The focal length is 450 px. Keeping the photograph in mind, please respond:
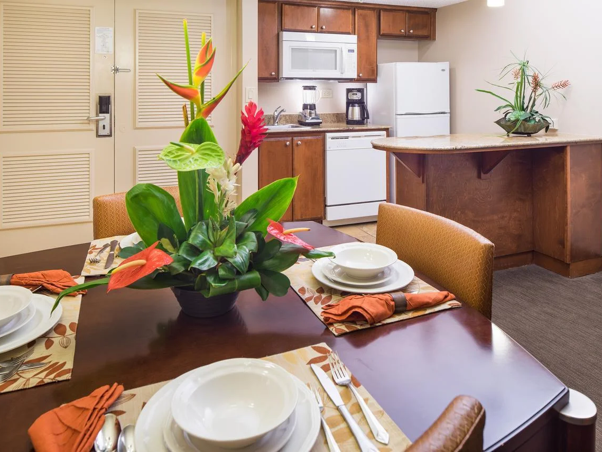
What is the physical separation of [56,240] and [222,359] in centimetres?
342

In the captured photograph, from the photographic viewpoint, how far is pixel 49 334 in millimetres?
827

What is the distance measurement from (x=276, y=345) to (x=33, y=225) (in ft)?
11.3

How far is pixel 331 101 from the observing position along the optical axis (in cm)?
510

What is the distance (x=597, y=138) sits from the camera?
310 cm

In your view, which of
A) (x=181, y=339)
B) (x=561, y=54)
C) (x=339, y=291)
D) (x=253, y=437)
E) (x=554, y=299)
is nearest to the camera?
(x=253, y=437)

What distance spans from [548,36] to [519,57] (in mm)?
361

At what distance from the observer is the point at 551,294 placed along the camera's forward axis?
9.27 feet

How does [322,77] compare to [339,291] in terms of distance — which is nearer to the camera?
[339,291]

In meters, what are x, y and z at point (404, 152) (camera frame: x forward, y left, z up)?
(2.77, -0.64, 0.45)

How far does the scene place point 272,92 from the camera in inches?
189

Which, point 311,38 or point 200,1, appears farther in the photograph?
point 311,38

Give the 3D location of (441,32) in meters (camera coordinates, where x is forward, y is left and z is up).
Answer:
(5.04, -1.57, 2.17)

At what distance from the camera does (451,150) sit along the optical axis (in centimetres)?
259

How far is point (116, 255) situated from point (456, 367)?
943mm

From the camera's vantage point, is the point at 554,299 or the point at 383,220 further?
the point at 554,299

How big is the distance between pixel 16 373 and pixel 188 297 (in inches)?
11.8

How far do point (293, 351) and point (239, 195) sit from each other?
3.40m

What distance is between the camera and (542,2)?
3610mm

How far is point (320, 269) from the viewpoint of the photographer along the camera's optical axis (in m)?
1.10

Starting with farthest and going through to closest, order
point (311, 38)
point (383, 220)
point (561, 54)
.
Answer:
point (311, 38)
point (561, 54)
point (383, 220)

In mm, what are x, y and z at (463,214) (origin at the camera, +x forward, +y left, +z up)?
(3129, -1133, 79)

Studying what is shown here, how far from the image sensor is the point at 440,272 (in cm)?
120
